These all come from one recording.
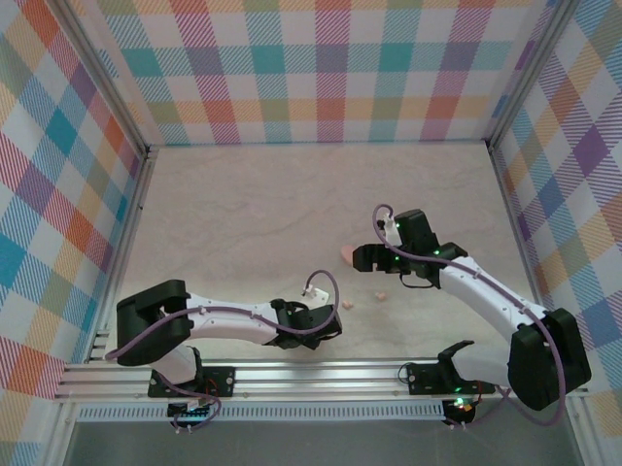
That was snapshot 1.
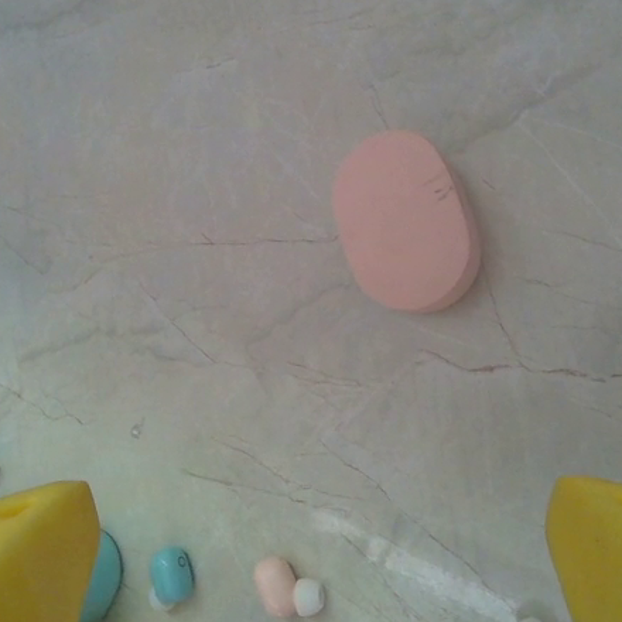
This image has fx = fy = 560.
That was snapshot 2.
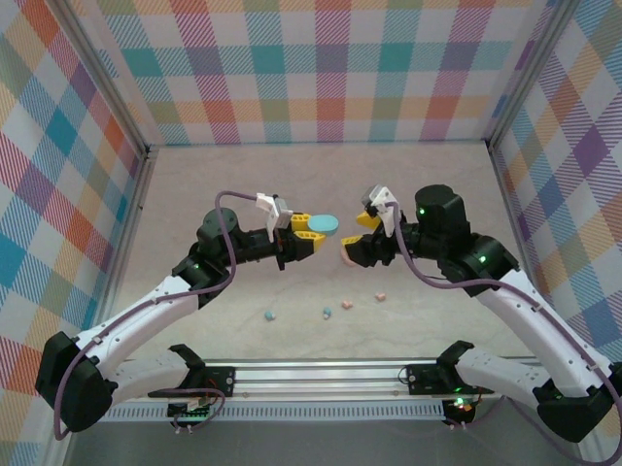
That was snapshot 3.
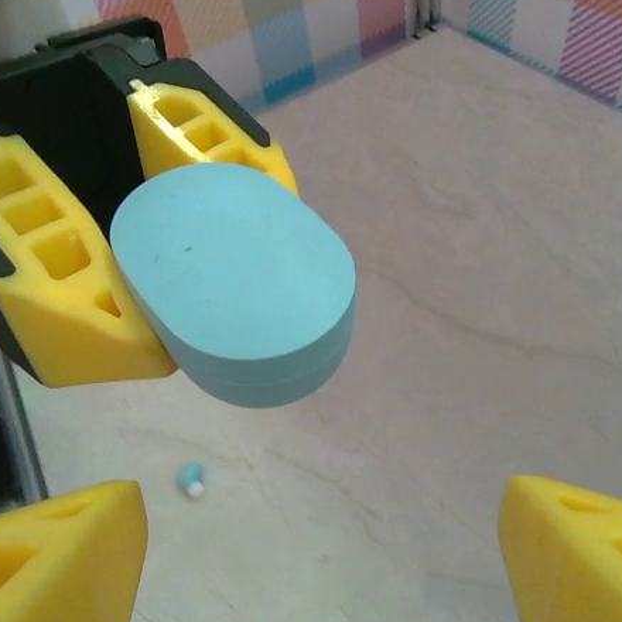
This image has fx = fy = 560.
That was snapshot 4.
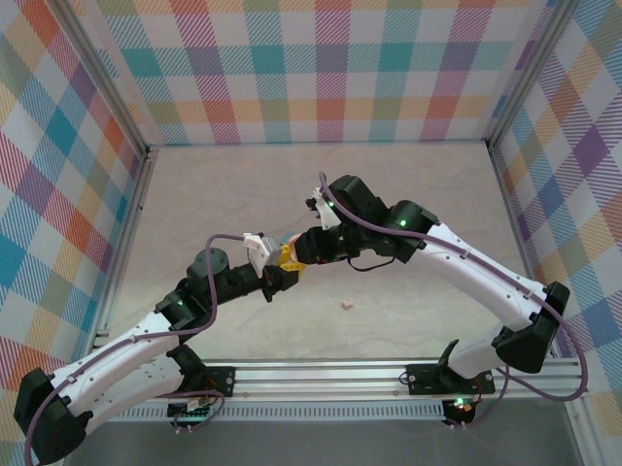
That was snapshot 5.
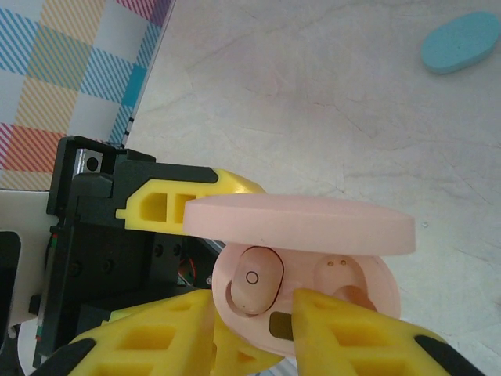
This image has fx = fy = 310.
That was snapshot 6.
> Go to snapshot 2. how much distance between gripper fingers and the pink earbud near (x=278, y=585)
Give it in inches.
5.1
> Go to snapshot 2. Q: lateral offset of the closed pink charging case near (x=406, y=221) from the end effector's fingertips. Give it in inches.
1.1 to the right
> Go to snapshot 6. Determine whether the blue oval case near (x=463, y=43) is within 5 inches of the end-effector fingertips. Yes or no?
No.
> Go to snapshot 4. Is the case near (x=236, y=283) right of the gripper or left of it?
left
